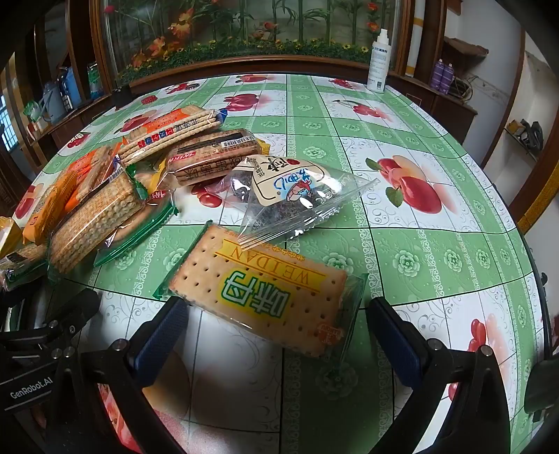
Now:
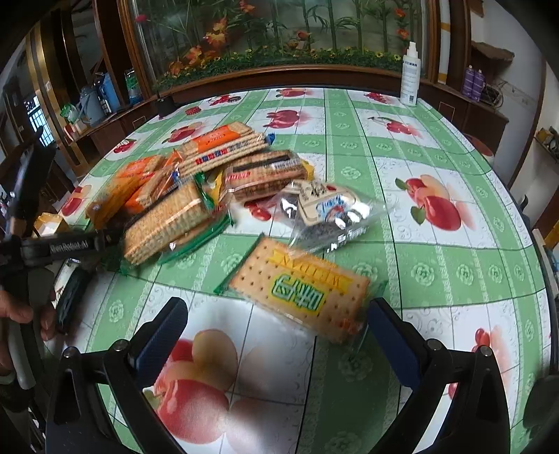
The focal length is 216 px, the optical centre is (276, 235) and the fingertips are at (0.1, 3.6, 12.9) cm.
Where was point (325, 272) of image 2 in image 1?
[289, 267]
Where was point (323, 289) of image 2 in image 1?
[288, 288]
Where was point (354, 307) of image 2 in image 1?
[330, 310]
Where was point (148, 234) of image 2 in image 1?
[76, 234]
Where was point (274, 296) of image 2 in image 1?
[225, 299]
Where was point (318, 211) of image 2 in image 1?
[277, 188]
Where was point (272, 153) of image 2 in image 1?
[224, 132]
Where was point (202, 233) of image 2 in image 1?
[141, 226]
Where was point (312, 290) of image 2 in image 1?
[274, 290]
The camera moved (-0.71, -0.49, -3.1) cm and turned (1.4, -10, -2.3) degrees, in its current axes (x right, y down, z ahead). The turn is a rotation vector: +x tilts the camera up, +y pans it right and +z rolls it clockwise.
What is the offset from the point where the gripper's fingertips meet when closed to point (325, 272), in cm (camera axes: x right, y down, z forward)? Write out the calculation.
Match in image 1: (289, 267)
Lens distortion: small
With the camera's turn undone = (289, 267) rotated by (-1.4, 10, 2.3) degrees = (326, 275)
Disparity in y = 275 − 272 = 3 px, too small to triangulate
Depth ≈ 13.3 cm
Right of the camera = (x − centre x) × depth ÷ focal length = (325 − 276) × 13.3 ÷ 216 = 3.0 cm
Down from the camera = (y − centre y) × depth ÷ focal length = (272 − 235) × 13.3 ÷ 216 = 2.3 cm
From the fingertips = (right, down, depth) − fingertips = (3.0, 2.3, 13.3) − (0.1, 3.6, 12.9) = (2.9, -1.3, 0.4) cm
Would closing now pinch that exact spot? maybe
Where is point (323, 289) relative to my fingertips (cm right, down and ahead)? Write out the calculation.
Match in image 1: (288, 288)
Lens distortion: small
With the camera's turn undone = (288, 288) rotated by (-1.4, 10, 2.3) degrees = (324, 296)
Disparity in y = 296 − 289 = 7 px, too small to triangulate
Depth ≈ 12.7 cm
Right of the camera = (x − centre x) × depth ÷ focal length = (323 − 276) × 12.7 ÷ 216 = 2.8 cm
Down from the camera = (y − centre y) × depth ÷ focal length = (289 − 235) × 12.7 ÷ 216 = 3.2 cm
From the fingertips = (right, down, depth) − fingertips = (2.8, 3.2, 12.7) − (0.1, 3.6, 12.9) = (2.7, -0.4, -0.2) cm
Would closing now pinch that exact spot? maybe
